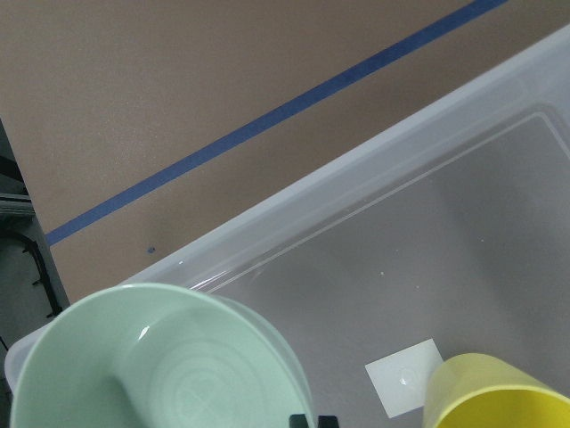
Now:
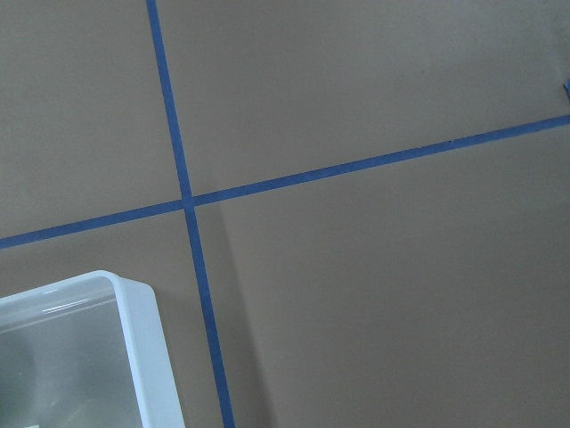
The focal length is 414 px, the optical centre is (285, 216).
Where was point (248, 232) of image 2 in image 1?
out of view
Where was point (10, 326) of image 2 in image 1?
[343, 214]
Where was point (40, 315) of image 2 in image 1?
[382, 188]
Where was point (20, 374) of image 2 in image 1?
[378, 276]
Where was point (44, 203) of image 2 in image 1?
[335, 34]
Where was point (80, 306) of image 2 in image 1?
[439, 160]
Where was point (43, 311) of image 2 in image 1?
[384, 182]
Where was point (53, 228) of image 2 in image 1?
[361, 64]
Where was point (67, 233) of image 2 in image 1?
[383, 64]
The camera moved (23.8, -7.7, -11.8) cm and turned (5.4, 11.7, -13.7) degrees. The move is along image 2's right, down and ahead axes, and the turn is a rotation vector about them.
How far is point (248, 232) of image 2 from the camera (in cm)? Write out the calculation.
Match in image 1: out of view, so can't triangulate
Depth ≈ 40.3 cm
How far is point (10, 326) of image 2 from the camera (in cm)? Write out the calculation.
Match in image 1: (343, 214)
Lens distortion: small
Corrected for the turn = (343, 214) rotated by (-5.4, -11.7, 13.7) degrees = (253, 256)
Shift in x = 253 - 10 = 243 px
Pixels from centre = 253 - 285 = -32 px
Depth = (focal length × move right - pixels from centre × move ahead) / shift = (414 × 23.8 - (-32) × (-11.8)) / 243 = (9853.2 - 377.6) / 243 = 9475.6 / 243 = 39.0 cm
